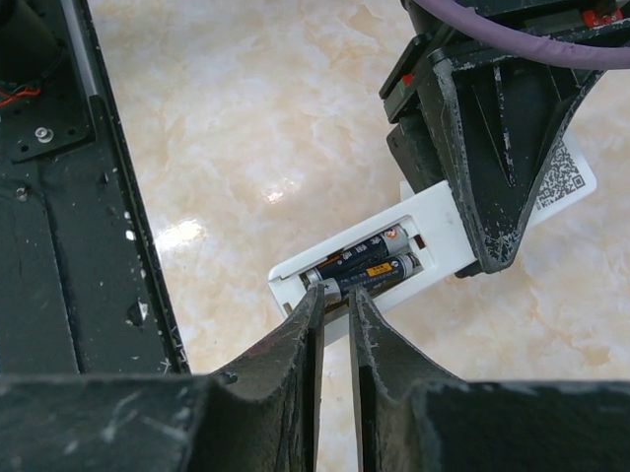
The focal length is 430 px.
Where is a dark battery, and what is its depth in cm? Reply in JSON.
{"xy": [381, 245], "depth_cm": 16.6}
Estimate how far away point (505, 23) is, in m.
0.168
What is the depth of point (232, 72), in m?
0.391
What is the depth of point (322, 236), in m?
0.339
